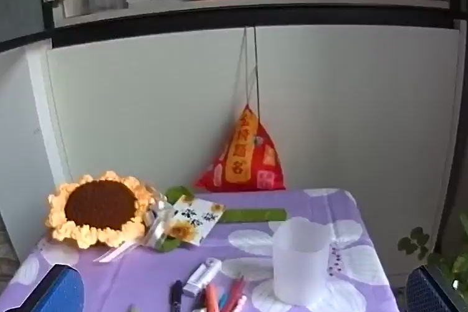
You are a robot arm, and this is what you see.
Query: where is the small card relative to the camera? answer as x, y, z in centimetres, using x right, y up, z backward.
Result: (-9.1, -10.9, -63.8)
Query: Estimate the offset from the camera to the frosted translucent plastic cup in centimetres, expressed along x right, y up, z backward.
Result: (7.7, -12.5, -44.7)
Query: Taking the camera as the origin, where is the crocheted sunflower? Express it as x, y, z in centimetres along x right, y up, z backward.
Result: (-23.8, -9.1, -61.9)
